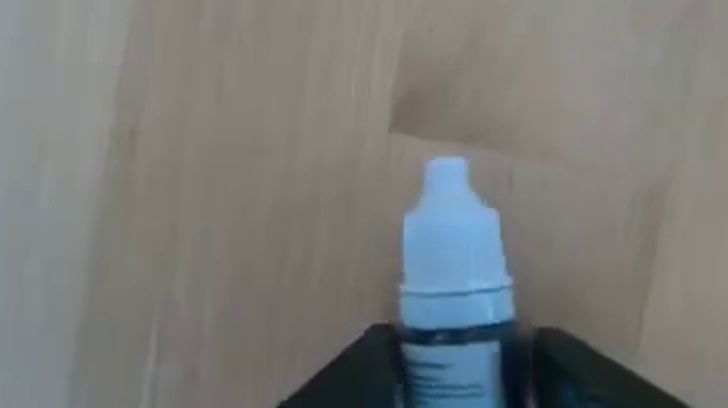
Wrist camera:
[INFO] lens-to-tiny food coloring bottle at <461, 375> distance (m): 0.09
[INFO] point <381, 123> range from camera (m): 0.11
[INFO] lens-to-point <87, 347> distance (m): 0.11
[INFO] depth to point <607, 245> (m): 0.10
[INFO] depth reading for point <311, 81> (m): 0.11
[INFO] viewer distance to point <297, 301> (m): 0.11
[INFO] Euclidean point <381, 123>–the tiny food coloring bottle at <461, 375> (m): 0.04
